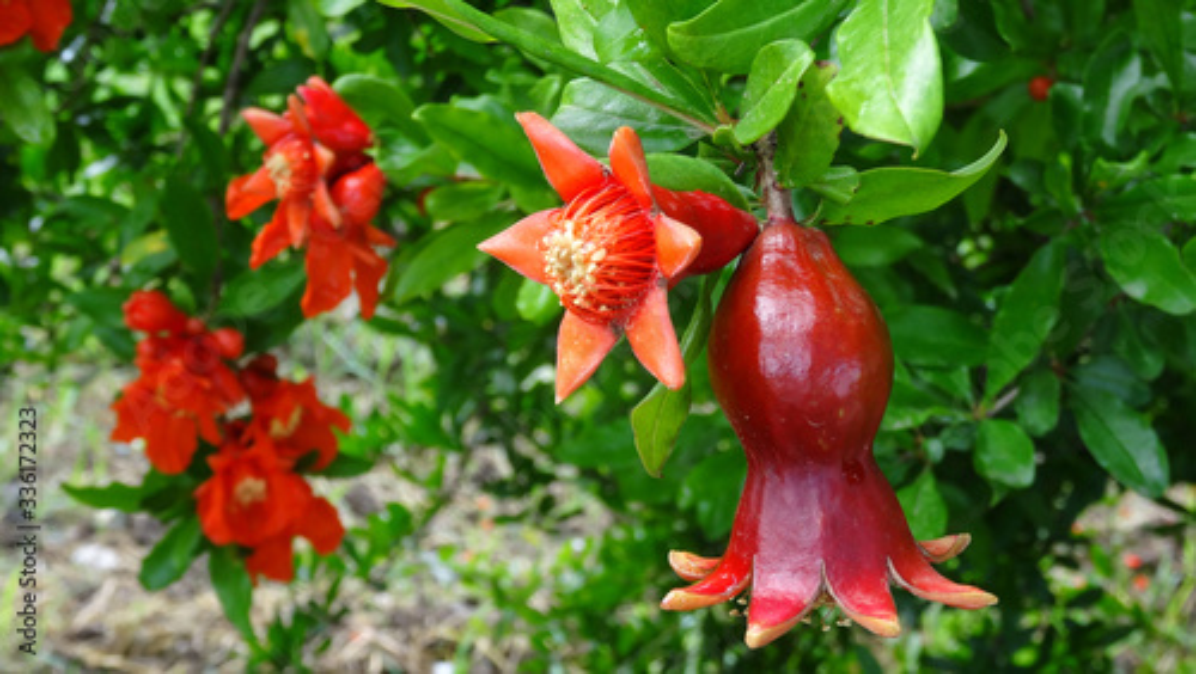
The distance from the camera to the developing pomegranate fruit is 253 mm.
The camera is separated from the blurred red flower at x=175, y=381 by 409 mm.
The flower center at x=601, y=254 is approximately 16 mm in width.
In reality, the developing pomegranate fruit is 34 mm wide.
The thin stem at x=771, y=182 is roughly 3 mm across.
